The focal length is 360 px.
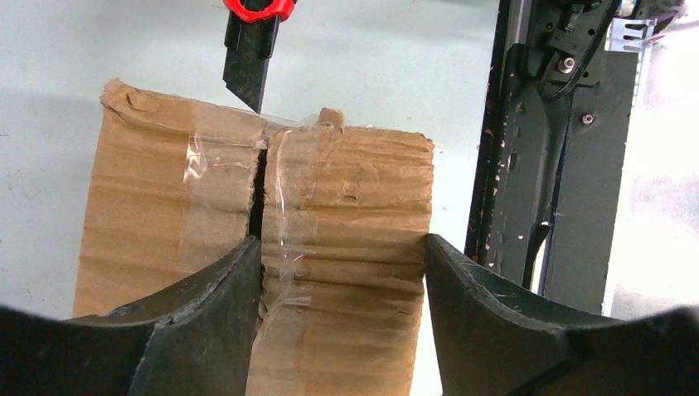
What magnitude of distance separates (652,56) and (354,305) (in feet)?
1.303

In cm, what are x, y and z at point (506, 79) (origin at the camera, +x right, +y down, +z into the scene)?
(15.3, -11.6, 34.5)

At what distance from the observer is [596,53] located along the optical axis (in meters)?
0.330

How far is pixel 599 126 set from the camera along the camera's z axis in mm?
337

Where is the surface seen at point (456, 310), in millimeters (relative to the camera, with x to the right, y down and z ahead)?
(31, 32, 102)

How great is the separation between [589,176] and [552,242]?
0.073 metres

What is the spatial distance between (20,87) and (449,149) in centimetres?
42.7

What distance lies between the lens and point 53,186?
352mm

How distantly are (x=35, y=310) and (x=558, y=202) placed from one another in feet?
1.718

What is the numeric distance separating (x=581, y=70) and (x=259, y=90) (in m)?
0.318

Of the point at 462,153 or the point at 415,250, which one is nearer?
the point at 415,250

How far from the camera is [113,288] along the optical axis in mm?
142

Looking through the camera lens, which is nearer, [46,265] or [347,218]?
[347,218]

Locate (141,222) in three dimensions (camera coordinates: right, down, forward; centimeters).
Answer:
(-8.3, 1.0, 14.2)

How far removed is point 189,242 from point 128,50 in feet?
1.004

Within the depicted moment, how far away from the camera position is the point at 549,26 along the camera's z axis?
334 millimetres

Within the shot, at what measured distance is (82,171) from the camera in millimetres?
351

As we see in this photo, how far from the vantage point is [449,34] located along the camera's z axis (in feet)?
1.136

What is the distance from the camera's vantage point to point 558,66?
1.084ft

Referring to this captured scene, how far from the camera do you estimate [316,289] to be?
0.137m

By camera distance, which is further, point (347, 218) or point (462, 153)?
point (462, 153)
